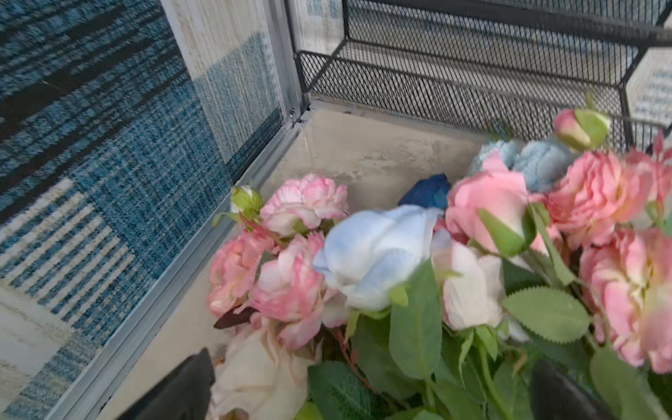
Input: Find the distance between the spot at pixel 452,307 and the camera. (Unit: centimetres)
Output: 19.5
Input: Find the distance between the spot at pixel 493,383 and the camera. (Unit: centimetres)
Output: 19.4
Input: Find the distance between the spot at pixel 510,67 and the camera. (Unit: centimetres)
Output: 33.3
